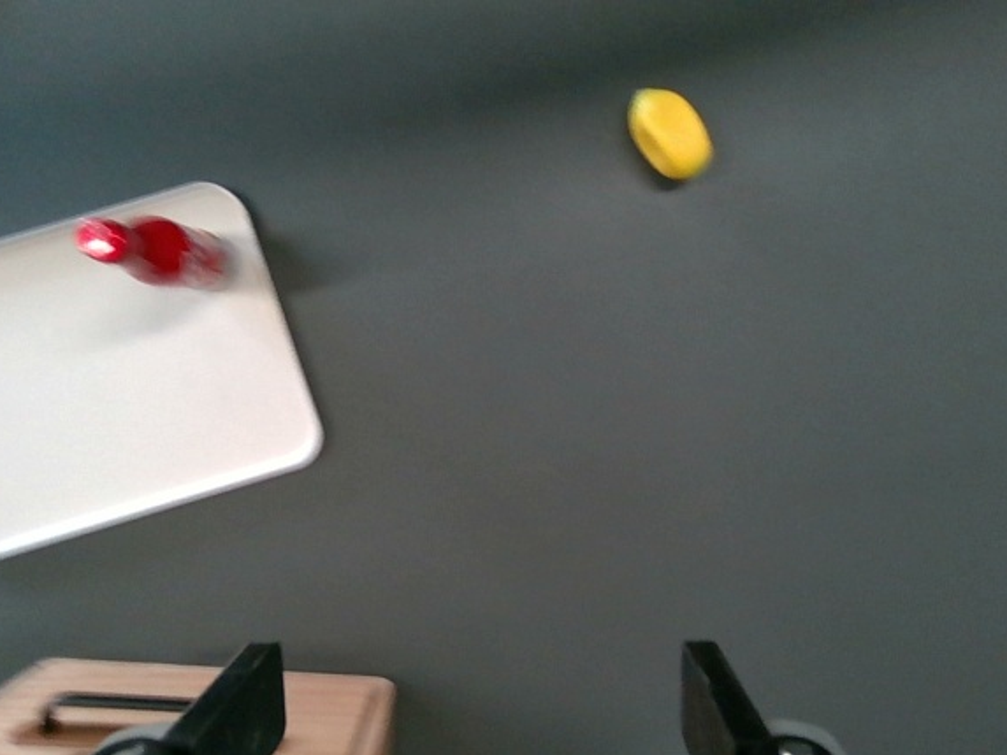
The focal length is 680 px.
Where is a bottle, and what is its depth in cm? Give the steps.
Location: (164, 253)
Edges: (148, 283), (153, 216)
Apparent size = √((153 − 148)² + (283 − 216)²) = 67 px
Physical size ≈ 5.0 cm
Depth = focal length × physical size ÷ apparent size = 680 × 5.0 ÷ 67 = 50.7 cm
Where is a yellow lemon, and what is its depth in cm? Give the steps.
Location: (668, 130)
Edges: (641, 90), (695, 172)
Apparent size = √((695 − 641)² + (172 − 90)²) = 98 px
Physical size ≈ 8.5 cm
Depth = focal length × physical size ÷ apparent size = 680 × 8.5 ÷ 98 = 59.0 cm
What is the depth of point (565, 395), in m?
0.651
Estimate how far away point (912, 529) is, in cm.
70.0
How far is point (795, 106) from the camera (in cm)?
62.9
